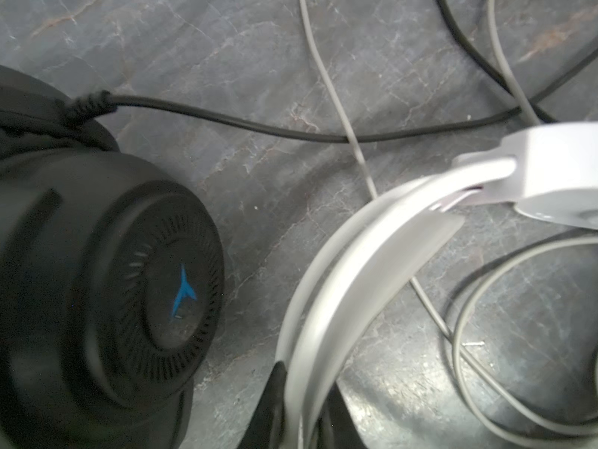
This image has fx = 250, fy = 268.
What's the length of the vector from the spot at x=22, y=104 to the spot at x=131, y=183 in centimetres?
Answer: 4.8 cm
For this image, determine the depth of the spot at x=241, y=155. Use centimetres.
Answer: 15.6 cm
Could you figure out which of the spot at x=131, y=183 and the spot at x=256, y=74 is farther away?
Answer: The spot at x=256, y=74
